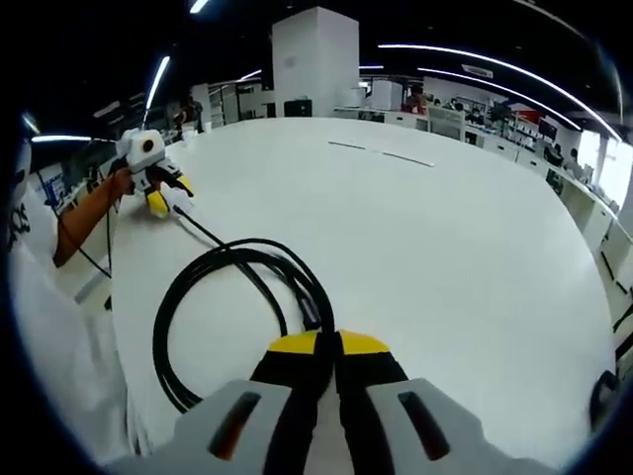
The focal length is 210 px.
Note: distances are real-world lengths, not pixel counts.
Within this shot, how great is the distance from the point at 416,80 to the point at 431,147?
6477mm

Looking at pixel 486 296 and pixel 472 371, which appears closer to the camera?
pixel 472 371

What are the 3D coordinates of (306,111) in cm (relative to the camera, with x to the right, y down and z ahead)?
(-30.9, -187.6, 256.5)

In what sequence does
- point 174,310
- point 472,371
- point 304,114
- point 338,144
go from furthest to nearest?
point 304,114, point 338,144, point 174,310, point 472,371

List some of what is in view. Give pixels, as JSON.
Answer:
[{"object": "cable coil", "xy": [198, 297]}, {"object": "white pillar", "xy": [315, 49]}]

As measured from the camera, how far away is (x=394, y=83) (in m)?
1.87

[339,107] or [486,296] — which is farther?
[339,107]

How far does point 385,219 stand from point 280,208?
0.13 meters

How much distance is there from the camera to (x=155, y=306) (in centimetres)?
13.7

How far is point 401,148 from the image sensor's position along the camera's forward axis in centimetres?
51.1

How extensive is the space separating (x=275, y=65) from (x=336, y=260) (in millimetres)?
3894

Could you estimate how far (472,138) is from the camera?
179.7 centimetres

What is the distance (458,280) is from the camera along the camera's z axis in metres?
0.16

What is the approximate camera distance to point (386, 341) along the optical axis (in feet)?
0.40

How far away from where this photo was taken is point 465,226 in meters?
0.22

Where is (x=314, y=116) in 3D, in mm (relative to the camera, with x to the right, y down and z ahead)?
(-204, -1883, 2719)

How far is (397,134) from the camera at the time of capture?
0.72 metres

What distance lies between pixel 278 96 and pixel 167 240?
3675 millimetres
